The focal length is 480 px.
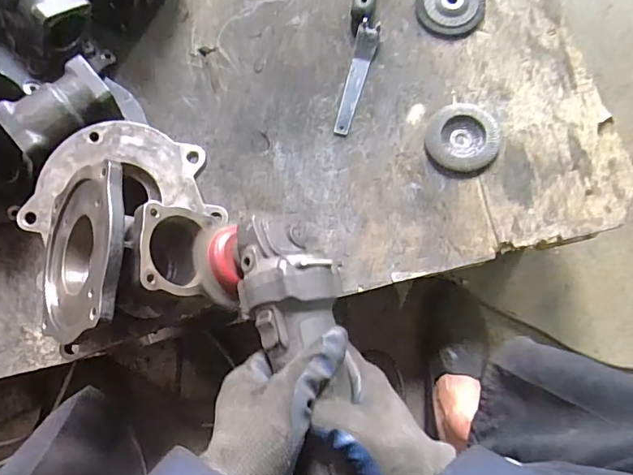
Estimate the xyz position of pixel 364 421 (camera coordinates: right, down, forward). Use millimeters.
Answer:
(31, 123, 314)

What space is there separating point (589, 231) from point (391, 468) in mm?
484

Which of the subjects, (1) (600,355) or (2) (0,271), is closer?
(2) (0,271)

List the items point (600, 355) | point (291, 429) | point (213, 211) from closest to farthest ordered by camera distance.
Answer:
1. point (291, 429)
2. point (213, 211)
3. point (600, 355)

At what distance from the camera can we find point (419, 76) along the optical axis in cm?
72.0

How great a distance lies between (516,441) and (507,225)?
272 millimetres

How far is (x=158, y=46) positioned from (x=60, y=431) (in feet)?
1.753

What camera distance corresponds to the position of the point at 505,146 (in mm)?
695

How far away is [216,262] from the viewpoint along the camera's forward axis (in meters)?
0.412

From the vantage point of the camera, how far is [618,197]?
26.07 inches

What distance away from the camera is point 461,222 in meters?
0.659

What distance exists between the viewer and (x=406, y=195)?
0.671 meters

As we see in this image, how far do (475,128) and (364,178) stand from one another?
167mm

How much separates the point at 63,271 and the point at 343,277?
13.38 inches

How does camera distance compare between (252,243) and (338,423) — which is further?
(252,243)

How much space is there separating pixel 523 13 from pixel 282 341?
65.1 cm

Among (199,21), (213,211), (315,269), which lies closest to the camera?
(315,269)

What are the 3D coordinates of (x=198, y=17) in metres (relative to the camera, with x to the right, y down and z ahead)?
(-0.174, -0.317, 0.713)

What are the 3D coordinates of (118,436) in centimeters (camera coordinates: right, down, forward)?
(-23.8, 23.9, 54.1)

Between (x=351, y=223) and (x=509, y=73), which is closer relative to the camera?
(x=351, y=223)

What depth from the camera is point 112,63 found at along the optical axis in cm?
67.6

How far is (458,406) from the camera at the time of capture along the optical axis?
2.179 ft

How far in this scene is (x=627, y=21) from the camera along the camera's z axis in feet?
3.171
